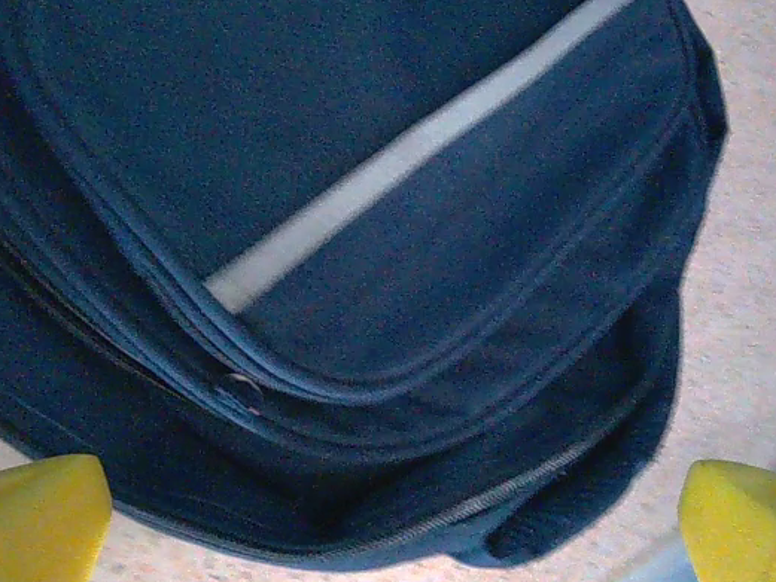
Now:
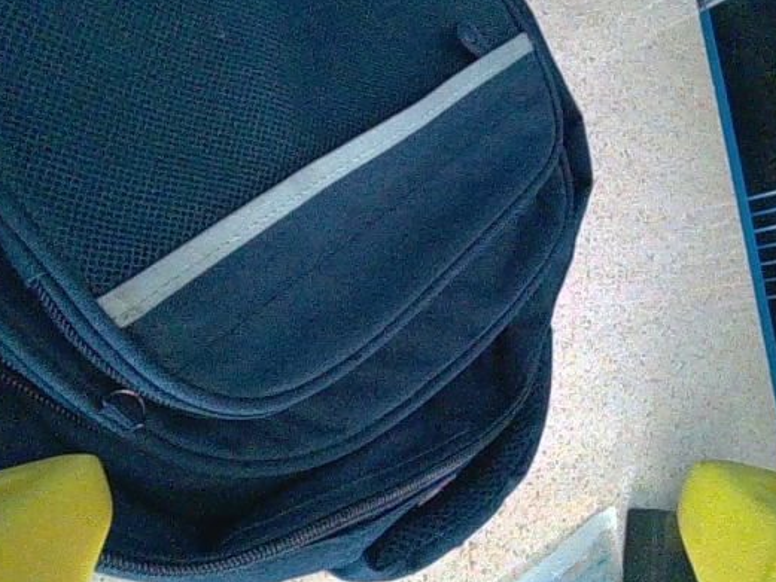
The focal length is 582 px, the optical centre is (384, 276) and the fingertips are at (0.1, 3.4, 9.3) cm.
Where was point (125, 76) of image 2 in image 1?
[222, 54]
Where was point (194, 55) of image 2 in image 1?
[291, 20]
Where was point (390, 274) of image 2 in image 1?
[510, 245]
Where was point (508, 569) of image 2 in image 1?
[633, 550]
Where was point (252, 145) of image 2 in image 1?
[352, 112]
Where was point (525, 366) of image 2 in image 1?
[652, 340]
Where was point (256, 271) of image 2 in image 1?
[366, 248]
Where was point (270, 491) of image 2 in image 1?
[388, 477]
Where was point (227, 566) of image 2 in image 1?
[346, 551]
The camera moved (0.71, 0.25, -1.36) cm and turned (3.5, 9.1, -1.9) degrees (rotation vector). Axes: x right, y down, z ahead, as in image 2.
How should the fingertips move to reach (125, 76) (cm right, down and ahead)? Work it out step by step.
In image 1: (222, 54)
Lens distortion: small
Corrected for the turn = (222, 54) rotated by (-3.5, -9.1, 1.9) degrees = (129, 75)
Disparity in x = 129 − 125 = 4 px, too small to triangulate
Depth by eye ≈ 15.7 cm
Right of the camera = (x − centre x) × depth / focal length = (125 − 384) × 15.7 / 582 = -7.0 cm
Down from the camera = (y − centre y) × depth / focal length = (76 − 276) × 15.7 / 582 = -5.4 cm
From the fingertips = (right, down, depth) − fingertips = (-7.0, -5.4, 15.7) − (0.1, 3.4, 9.3) = (-7.1, -8.8, 6.4) cm
If I closed now, would that point be between the fingertips? no
